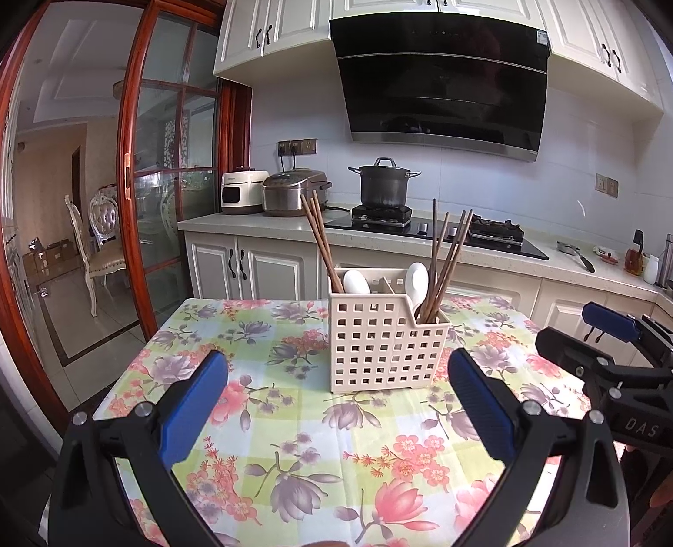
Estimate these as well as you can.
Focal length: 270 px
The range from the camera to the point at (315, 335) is 464 millimetres.
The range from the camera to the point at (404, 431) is 267 millimetres.
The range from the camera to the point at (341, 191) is 1413 millimetres.
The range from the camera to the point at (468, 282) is 748 millimetres.
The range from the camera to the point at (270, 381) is 347 millimetres.
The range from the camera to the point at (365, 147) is 1285 millimetres.
